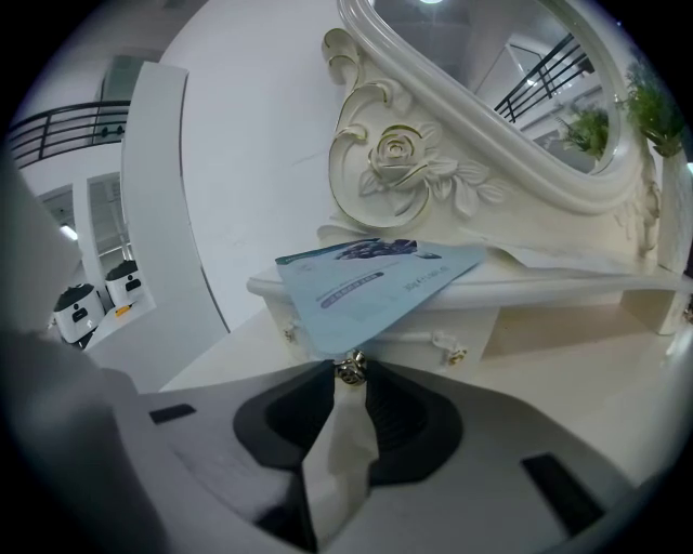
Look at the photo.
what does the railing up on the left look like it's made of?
It looks like black-painted metal.
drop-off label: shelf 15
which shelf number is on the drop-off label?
shelf 15
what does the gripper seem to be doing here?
It seems to be picking up or placing a light blue packet at the edge of the white dresser.
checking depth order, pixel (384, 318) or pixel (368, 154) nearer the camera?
It looks like pixel (384, 318) is nearer.
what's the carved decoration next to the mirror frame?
a rose with leaves and scrolls
